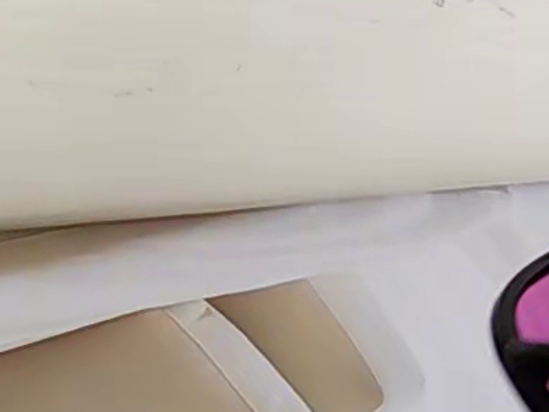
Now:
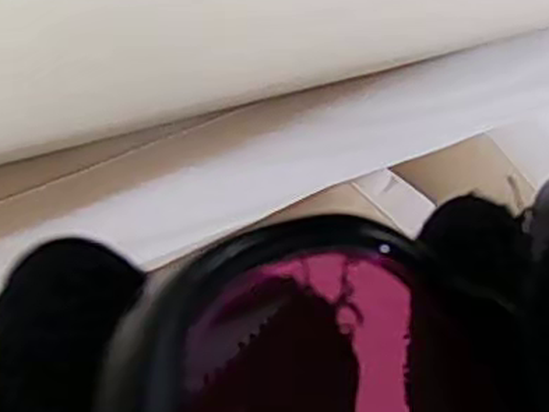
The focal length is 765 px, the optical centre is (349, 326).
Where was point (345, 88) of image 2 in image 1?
[172, 223]
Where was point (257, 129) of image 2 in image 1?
[74, 249]
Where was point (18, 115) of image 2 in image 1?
out of view
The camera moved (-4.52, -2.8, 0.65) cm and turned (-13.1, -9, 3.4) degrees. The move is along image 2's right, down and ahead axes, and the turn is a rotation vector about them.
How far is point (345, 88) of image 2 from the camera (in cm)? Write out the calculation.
In image 1: (172, 223)
Lens distortion: small
With the camera's turn undone = (172, 223) rotated by (13.1, 9, -3.4) degrees = (278, 48)
Disparity in x = 278 - 345 = -67 px
Pixels from centre = 278 - 349 = -71 px
Depth = (focal length × move right - pixels from centre × move ahead) / disparity = (765 × (-4.52) - (-71) × 0.65) / (-67) = (-3457.8 - (-46.15)) / (-67) = -3411.65 / (-67) = 50.9 cm
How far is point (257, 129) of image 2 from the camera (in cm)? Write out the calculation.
In image 1: (74, 249)
Lens distortion: small
With the camera's turn undone = (74, 249) rotated by (13.1, 9, -3.4) degrees = (185, 86)
Disparity in x = 185 - 257 = -72 px
Pixels from centre = 185 - 349 = -164 px
Depth = (focal length × move right - pixels from centre × move ahead) / disparity = (765 × (-4.52) - (-164) × 0.65) / (-72) = (-3457.8 - (-106.6)) / (-72) = -3351.2 / (-72) = 46.5 cm
